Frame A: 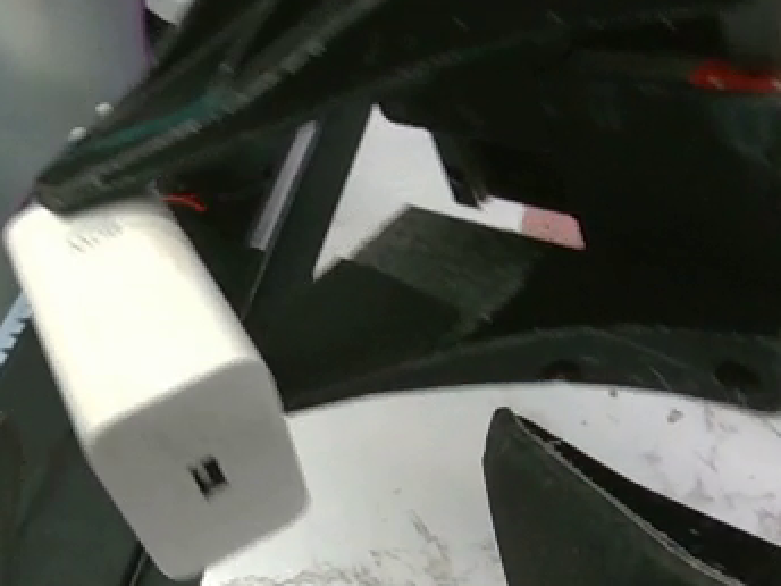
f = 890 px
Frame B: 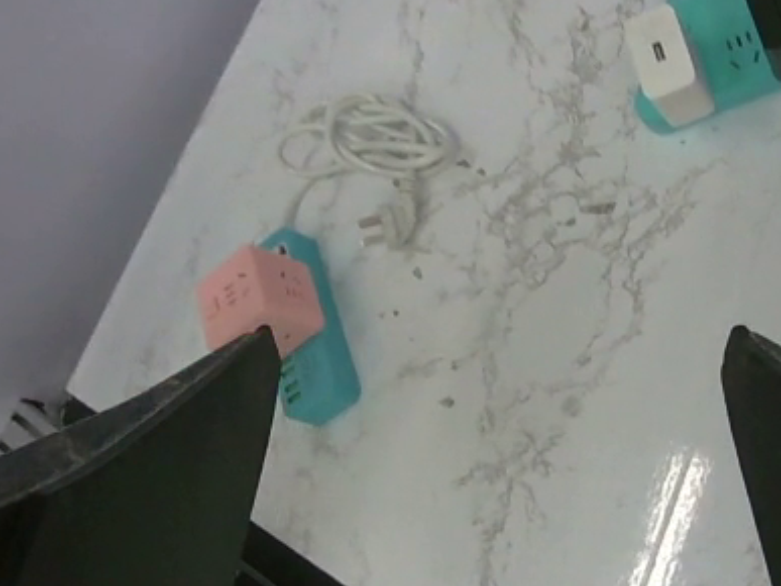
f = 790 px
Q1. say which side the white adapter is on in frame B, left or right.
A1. Right

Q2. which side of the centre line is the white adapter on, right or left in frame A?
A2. Left

